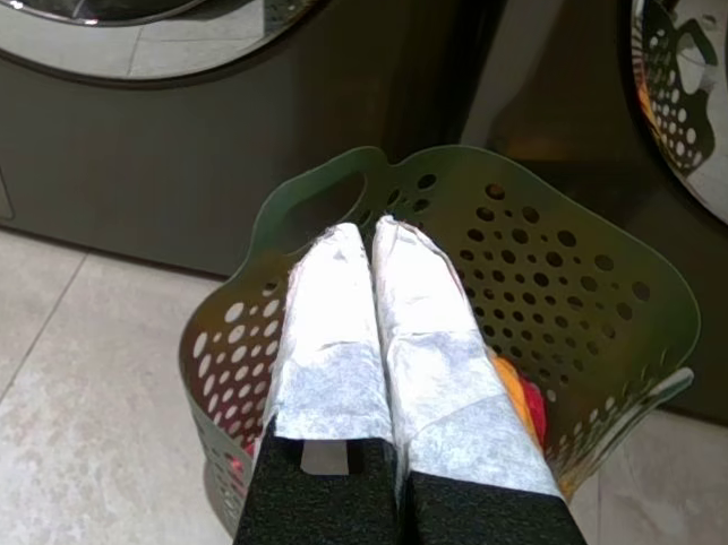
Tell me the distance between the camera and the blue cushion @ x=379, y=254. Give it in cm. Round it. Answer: No blue cushion in this image
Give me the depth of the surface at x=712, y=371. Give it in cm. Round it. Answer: 85
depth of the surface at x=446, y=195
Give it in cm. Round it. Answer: 73
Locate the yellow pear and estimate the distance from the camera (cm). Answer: Can't see any yellow pear
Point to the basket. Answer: x=577, y=284
